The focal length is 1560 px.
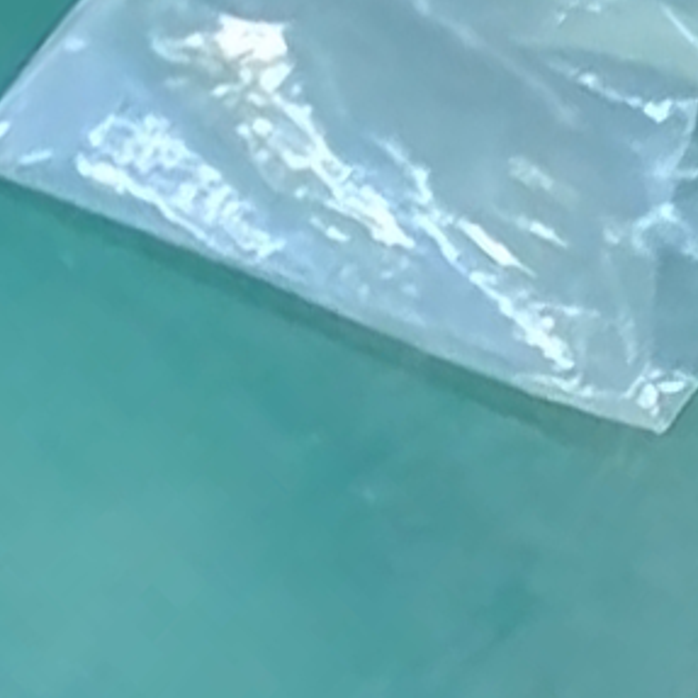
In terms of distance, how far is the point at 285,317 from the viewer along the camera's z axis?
380mm

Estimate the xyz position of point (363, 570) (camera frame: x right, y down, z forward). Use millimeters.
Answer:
(3, 47, 329)

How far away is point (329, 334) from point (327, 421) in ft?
0.088

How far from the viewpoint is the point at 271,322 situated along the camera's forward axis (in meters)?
0.380

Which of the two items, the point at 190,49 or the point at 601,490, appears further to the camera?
the point at 190,49

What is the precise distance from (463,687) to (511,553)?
3.4cm

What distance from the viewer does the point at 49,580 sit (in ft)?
1.082

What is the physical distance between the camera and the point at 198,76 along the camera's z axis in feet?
1.340

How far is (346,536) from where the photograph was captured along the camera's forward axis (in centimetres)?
33.5

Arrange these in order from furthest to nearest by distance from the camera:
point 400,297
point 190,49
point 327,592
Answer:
point 190,49 → point 400,297 → point 327,592

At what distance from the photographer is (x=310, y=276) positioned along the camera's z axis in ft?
1.218

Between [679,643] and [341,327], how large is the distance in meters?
0.112

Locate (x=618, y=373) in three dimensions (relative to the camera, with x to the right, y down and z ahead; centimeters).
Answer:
(6.1, 0.5, 35.4)

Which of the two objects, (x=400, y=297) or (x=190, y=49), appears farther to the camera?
(x=190, y=49)

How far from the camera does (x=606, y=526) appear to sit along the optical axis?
0.336m

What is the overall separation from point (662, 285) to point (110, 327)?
13.2 centimetres

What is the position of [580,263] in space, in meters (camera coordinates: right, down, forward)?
(0.055, -0.020, 0.375)

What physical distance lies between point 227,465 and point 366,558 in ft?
0.129

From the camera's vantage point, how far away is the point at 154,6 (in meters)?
0.426

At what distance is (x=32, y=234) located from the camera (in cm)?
39.2

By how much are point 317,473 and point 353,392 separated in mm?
24

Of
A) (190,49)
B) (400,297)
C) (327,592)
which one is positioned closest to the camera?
(327,592)
